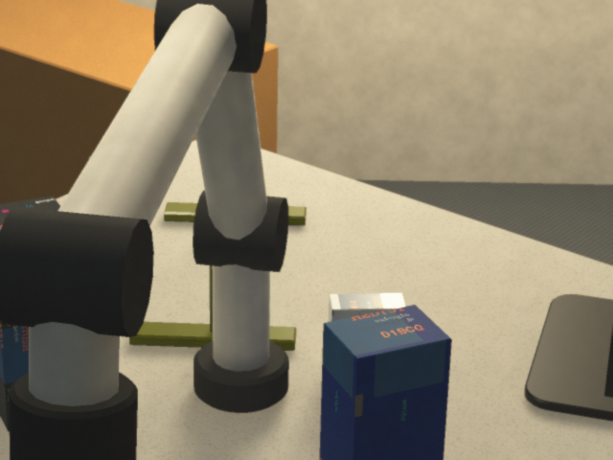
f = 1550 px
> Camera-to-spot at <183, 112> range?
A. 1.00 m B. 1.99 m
A.
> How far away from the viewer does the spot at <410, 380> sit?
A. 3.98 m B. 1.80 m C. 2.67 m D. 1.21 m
D.
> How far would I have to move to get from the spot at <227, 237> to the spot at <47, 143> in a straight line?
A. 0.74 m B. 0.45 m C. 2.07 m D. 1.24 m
C.
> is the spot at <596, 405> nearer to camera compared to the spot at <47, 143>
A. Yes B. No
A.
